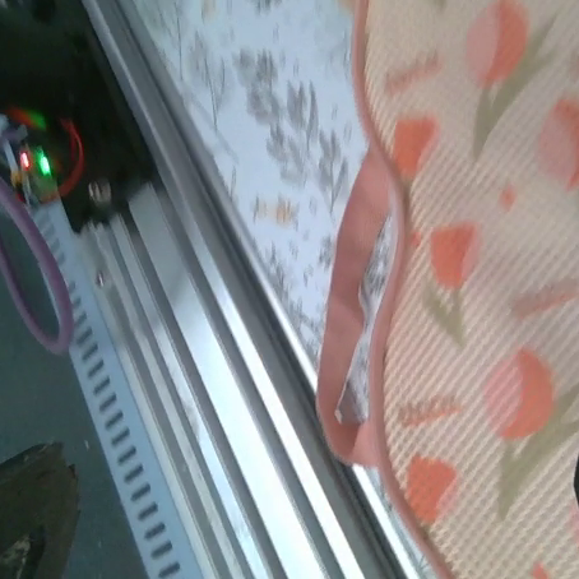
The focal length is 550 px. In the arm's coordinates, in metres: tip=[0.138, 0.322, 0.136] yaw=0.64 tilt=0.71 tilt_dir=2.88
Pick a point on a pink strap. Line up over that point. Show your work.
Pink strap: at (348, 438)
Where the gripper would land: (486, 402)
Gap right in the picture ≈ -0.062 m
Gap up in the picture ≈ -0.020 m
Picture right, in the arm's axes = (cos(yaw), sin(yaw)) = (cos(0.64), sin(0.64)) = (0.802, 0.597)
Picture up, in the arm's axes = (-sin(yaw), cos(yaw)) = (-0.597, 0.802)
Move = gap right × picture right + gap up × picture up = -0.062 × (0.802, 0.597) + (-0.020) × (-0.597, 0.802) = (-0.038, -0.053) m
Target = tip + move = (0.138, 0.322) + (-0.038, -0.053) = (0.100, 0.269) m
Length of the move = √((-0.038)² + (-0.053)²) = 0.065 m
Lined up already (within 0.02 m)? 0.065 ≥ 0.02, so no
